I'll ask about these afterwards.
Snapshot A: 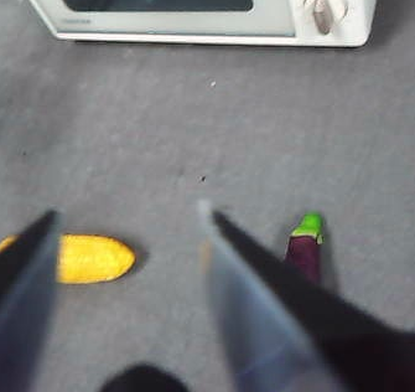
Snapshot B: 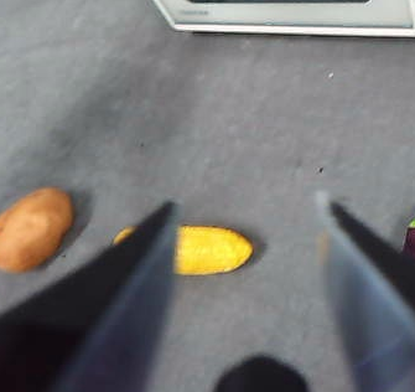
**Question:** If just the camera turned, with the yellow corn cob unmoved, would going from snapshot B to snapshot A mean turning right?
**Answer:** yes

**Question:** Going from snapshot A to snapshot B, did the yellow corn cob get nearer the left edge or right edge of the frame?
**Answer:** right edge

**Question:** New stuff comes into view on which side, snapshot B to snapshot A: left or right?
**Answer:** right

